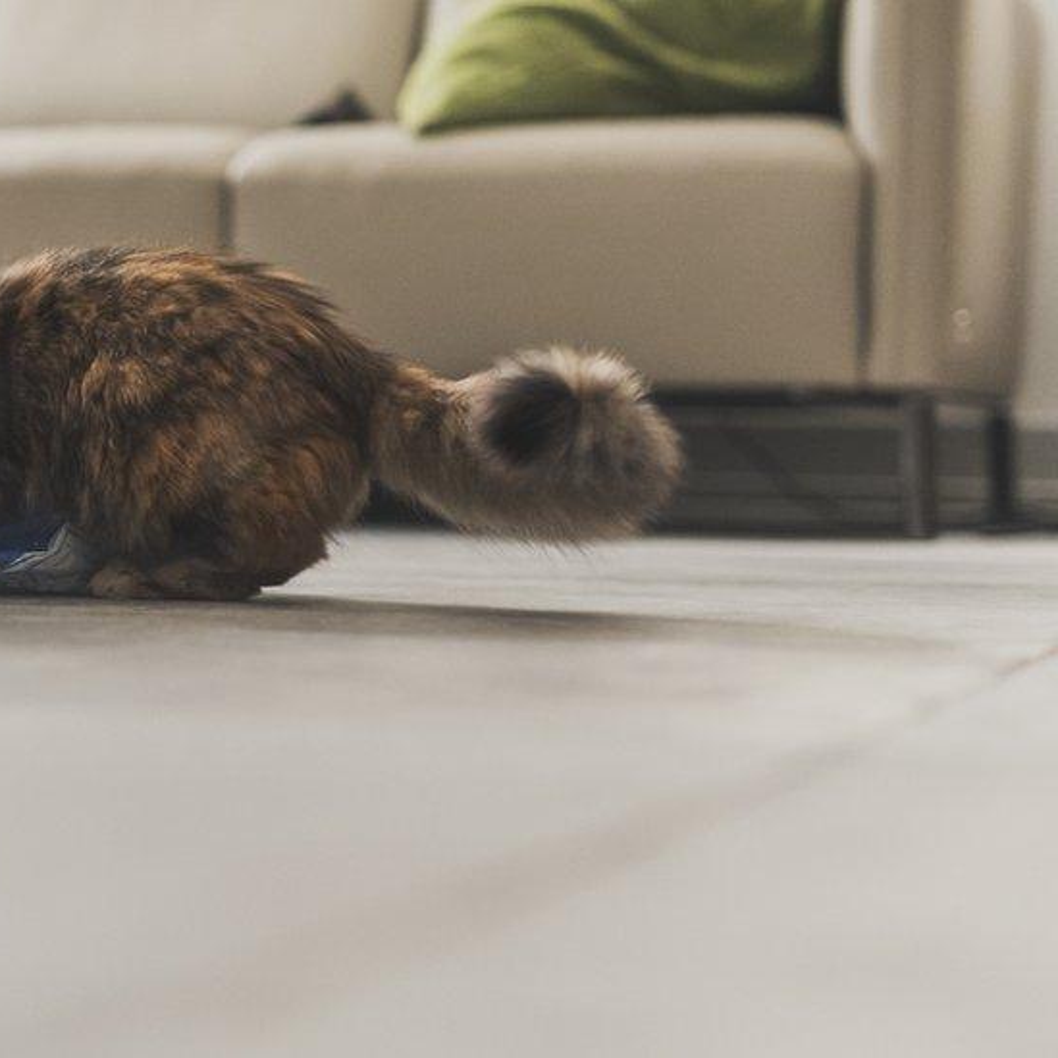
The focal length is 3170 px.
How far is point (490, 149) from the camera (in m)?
2.936
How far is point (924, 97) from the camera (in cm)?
282.4
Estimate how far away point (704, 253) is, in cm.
286.2
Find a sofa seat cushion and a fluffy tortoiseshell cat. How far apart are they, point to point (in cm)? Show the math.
Sofa seat cushion: pixel (579, 239), depth ≈ 290.0 cm
Fluffy tortoiseshell cat: pixel (93, 424), depth ≈ 193.8 cm
Difference across the image ≈ 48.1 cm
Depth difference = 290.0 - 193.8 = 96.2 cm
Straight-line distance = √(difference across the image² + depth difference²) = √(48.1² + 96.2²) = 107.6 cm
